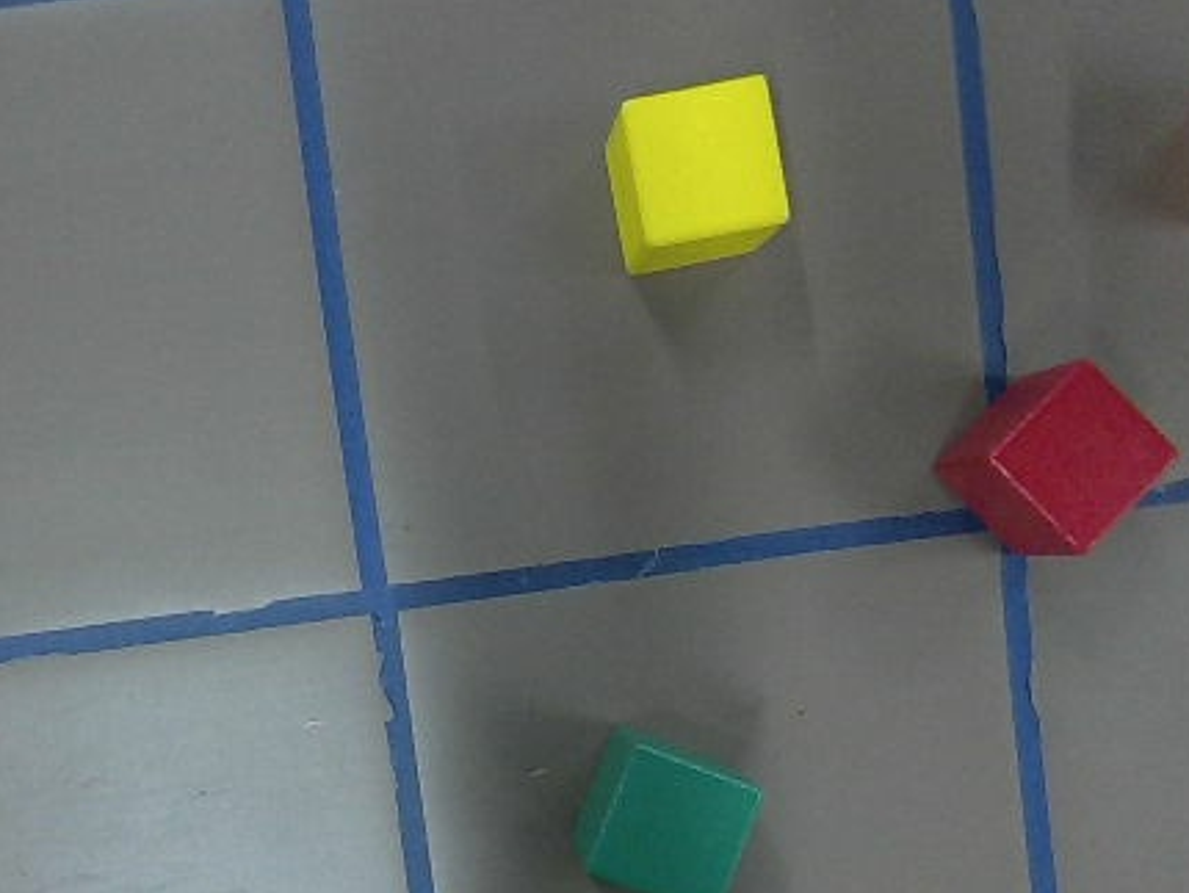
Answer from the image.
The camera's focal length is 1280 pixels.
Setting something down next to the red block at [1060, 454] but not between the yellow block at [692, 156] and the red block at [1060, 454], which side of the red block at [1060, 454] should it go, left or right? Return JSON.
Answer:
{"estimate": "right"}
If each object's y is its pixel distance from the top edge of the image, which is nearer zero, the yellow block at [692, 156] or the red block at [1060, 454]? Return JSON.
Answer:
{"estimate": "the yellow block"}
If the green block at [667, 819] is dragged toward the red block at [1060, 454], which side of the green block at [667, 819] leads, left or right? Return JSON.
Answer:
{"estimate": "right"}
